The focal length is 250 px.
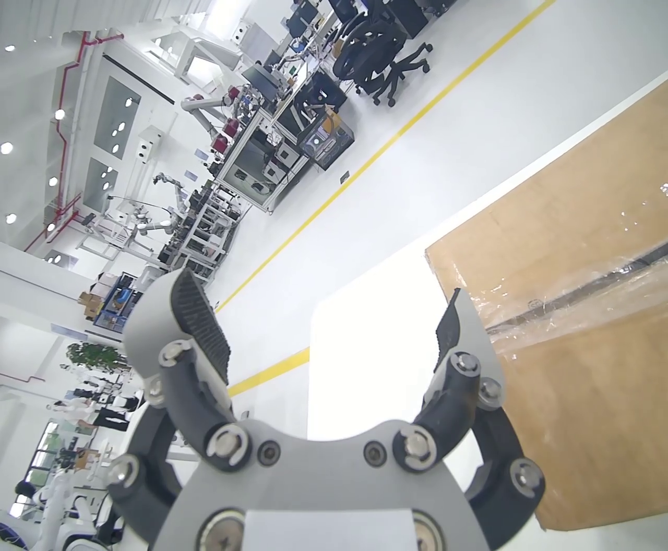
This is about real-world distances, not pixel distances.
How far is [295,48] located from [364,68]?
8.885ft

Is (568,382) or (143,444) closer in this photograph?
(143,444)

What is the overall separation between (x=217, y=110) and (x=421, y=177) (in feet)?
10.810

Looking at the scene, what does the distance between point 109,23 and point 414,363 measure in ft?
20.470

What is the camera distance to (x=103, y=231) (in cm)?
431.6

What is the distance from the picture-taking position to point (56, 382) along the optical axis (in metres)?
4.543

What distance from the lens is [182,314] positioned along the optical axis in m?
0.091

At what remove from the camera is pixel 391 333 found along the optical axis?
47.0 centimetres

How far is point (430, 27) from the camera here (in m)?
2.346

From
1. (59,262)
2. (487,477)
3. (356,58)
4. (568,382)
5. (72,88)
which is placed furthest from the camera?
(59,262)

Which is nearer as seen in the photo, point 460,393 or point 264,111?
point 460,393

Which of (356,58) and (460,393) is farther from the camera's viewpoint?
(356,58)

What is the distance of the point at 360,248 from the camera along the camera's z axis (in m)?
1.677

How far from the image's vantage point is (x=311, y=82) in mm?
3123

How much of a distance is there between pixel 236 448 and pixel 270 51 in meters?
6.259

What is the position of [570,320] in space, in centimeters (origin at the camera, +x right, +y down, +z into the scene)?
(16.8, 2.9, 16.1)

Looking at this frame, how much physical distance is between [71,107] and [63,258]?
313.2 cm

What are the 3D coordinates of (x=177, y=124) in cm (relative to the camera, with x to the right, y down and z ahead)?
(-310.1, -319.0, 502.8)

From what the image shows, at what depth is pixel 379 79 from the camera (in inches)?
87.39

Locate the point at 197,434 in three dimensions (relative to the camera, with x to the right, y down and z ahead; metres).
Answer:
(-0.034, 0.041, 0.063)

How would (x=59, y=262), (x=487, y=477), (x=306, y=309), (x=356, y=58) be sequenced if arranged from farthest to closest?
(x=59, y=262), (x=356, y=58), (x=306, y=309), (x=487, y=477)

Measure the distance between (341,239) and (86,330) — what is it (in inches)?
228.89

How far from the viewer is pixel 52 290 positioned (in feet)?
14.967
